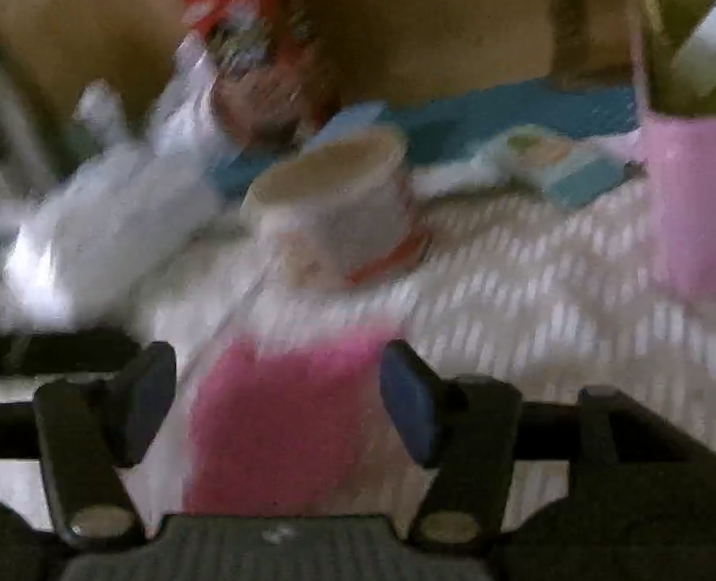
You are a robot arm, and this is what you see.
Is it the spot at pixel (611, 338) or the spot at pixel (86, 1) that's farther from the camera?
It would be the spot at pixel (86, 1).
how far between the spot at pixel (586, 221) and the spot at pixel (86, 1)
Looks like 63.0 centimeters.
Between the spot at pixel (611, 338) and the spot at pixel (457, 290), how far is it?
Roughly 7.9 centimeters.
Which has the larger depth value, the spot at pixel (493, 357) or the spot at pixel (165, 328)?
It's the spot at pixel (165, 328).
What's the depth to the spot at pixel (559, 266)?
I'd say 24.2 centimeters.
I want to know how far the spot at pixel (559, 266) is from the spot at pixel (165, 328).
Roughly 22.0 centimeters.
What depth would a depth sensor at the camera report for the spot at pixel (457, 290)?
The camera is 25.8 centimeters from the spot at pixel (457, 290).
